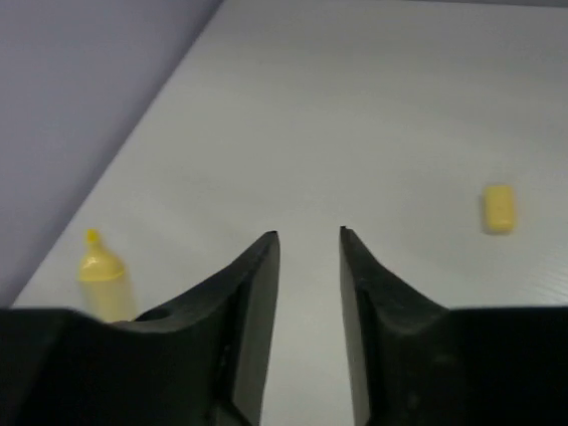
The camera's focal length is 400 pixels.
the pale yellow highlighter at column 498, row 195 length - 4.5 centimeters.
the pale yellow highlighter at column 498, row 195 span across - 2.4 centimeters.
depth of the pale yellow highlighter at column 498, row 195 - 35.7 centimeters.
